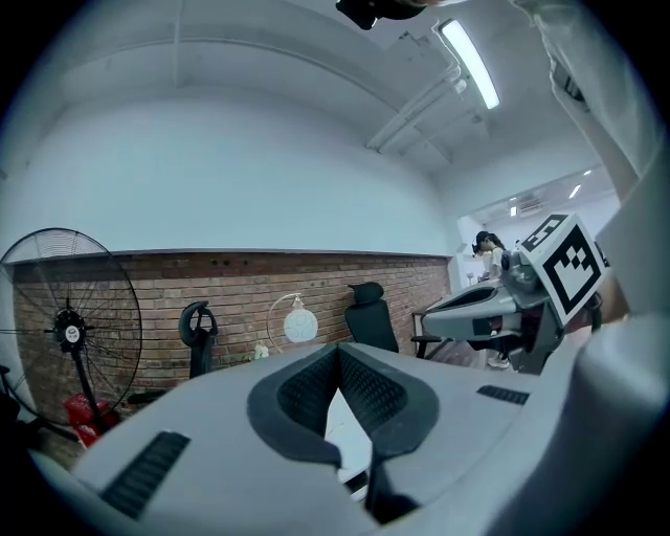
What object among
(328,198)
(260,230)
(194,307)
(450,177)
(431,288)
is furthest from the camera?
(450,177)

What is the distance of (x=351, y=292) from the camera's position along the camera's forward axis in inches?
50.31

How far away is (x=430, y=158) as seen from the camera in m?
2.175

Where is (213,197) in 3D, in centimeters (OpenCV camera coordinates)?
(-70.6, -39.5, 71.4)

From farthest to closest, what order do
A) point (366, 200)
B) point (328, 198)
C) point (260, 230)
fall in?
point (366, 200) → point (328, 198) → point (260, 230)

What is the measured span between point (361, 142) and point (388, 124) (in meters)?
0.377

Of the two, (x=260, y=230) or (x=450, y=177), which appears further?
(x=450, y=177)

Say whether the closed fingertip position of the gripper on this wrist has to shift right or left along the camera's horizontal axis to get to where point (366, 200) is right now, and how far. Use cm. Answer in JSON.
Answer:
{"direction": "right", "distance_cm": 26.6}

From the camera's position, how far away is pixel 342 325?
1183 mm

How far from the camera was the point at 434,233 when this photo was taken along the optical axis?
6.907 ft

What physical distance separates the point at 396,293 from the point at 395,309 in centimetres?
16.5

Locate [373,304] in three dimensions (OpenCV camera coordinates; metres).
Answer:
(0.282, 0.296, 1.203)

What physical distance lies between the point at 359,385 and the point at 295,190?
1145 mm

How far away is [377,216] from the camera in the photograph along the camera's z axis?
1419 mm

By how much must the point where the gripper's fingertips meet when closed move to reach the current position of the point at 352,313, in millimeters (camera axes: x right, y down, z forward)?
(91, 260, 911)

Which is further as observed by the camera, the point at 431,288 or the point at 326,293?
the point at 431,288

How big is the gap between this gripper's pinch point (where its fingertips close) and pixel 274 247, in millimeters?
870

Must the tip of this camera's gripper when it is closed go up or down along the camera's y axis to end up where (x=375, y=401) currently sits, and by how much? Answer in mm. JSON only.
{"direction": "down", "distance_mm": 19}

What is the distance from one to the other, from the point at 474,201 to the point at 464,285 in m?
1.505

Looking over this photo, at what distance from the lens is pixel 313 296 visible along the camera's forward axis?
43.22 inches

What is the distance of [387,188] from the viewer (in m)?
1.618

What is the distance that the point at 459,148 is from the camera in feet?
6.747

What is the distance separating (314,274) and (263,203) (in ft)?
1.938

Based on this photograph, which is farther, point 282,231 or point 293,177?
point 293,177

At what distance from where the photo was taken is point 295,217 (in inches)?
38.55

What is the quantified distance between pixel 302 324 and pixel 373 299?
761 mm

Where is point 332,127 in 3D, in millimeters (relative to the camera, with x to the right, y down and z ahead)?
(-52, -1470, 1334)
